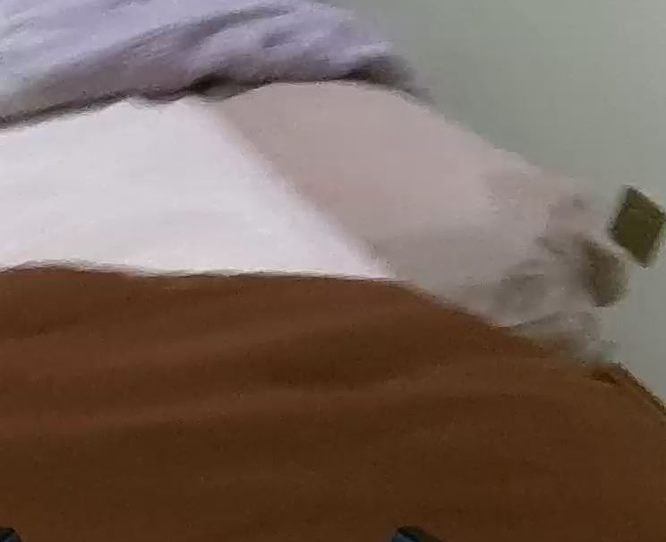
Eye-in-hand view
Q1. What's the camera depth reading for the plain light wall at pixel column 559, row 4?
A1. Roughly 93.2 cm

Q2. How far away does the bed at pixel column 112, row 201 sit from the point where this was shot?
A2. Roughly 31.8 cm

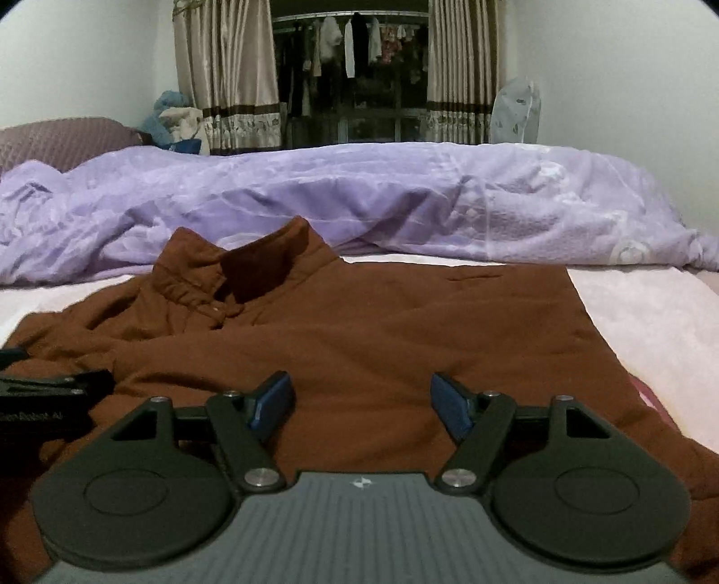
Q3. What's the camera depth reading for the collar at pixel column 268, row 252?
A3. Roughly 25.5 cm

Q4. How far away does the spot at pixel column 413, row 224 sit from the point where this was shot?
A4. Roughly 34.9 cm

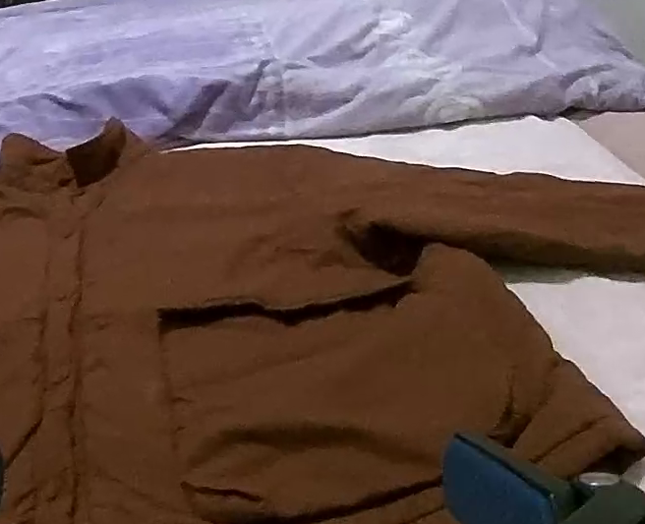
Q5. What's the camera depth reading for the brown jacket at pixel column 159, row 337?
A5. Roughly 45.9 cm

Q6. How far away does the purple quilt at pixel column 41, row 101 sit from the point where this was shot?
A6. Roughly 82.0 cm

